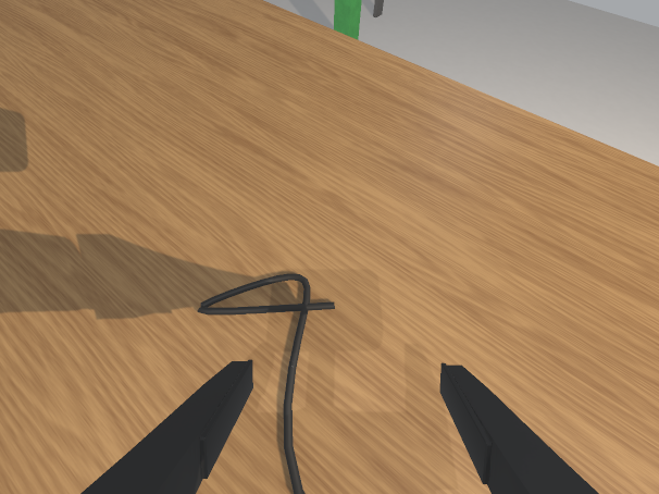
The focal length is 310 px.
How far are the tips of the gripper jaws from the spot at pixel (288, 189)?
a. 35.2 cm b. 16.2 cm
b
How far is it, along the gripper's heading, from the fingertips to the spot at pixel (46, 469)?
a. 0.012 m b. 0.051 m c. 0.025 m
a
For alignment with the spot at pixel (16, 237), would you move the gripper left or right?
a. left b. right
a
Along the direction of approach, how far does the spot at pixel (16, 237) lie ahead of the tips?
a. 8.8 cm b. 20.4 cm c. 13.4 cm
a
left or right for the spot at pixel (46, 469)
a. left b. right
a
